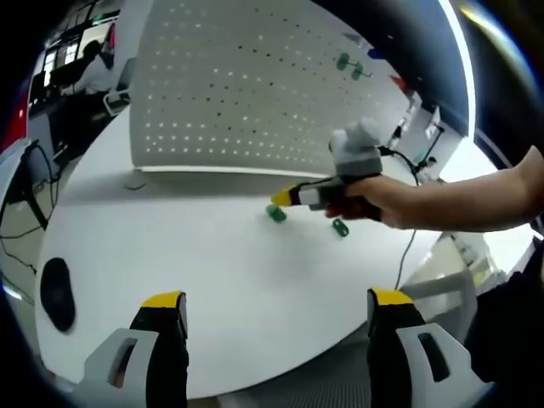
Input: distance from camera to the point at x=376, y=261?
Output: 34.5 centimeters
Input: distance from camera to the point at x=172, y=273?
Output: 19.5 centimeters
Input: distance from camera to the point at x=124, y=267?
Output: 16.8 centimeters
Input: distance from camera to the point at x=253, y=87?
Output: 26.6 centimeters
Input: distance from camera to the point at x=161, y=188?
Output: 28.4 centimeters
